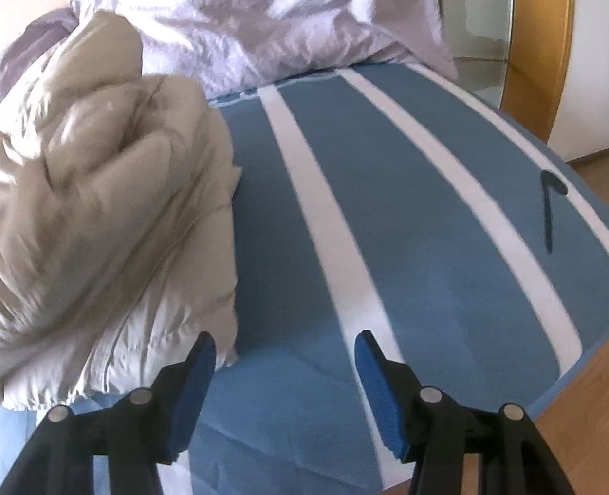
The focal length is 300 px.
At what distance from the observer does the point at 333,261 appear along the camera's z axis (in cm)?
20.9

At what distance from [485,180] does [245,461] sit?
0.953 feet

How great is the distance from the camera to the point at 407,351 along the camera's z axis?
0.16 m

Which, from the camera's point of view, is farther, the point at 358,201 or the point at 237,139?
the point at 237,139

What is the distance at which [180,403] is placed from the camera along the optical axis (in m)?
0.07

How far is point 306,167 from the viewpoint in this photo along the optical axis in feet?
0.91

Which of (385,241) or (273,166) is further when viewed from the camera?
(273,166)

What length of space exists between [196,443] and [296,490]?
0.06 m

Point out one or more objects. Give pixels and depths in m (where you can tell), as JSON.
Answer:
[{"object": "bedsheet", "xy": [433, 220], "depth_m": 0.219}, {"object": "wooden floor", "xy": [604, 386]}]

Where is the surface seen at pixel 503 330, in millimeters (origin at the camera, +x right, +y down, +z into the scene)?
(130, 51, 156)

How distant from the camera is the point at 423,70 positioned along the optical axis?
413 mm

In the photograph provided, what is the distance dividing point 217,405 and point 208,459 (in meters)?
0.03

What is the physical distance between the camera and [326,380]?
0.16 metres

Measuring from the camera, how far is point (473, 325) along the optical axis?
16.3cm

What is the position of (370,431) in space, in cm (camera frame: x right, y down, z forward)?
(3.7, 9.7, 13.5)

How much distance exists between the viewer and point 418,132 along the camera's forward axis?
294mm

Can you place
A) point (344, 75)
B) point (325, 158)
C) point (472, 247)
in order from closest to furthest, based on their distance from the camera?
1. point (472, 247)
2. point (325, 158)
3. point (344, 75)

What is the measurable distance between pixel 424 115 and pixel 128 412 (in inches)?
15.10
